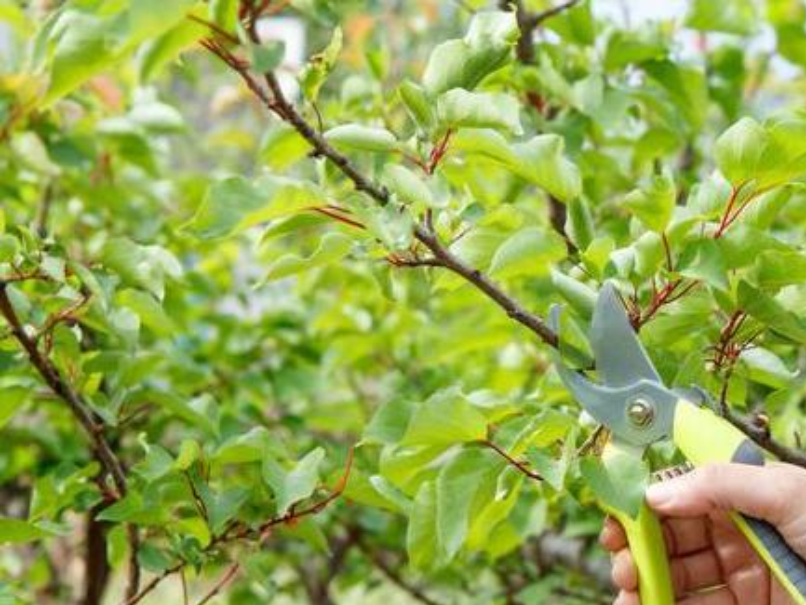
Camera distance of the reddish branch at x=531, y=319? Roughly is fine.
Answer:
950 mm
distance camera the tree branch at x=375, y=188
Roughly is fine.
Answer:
909 mm
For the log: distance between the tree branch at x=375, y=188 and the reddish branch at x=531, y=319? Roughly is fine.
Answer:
99 mm
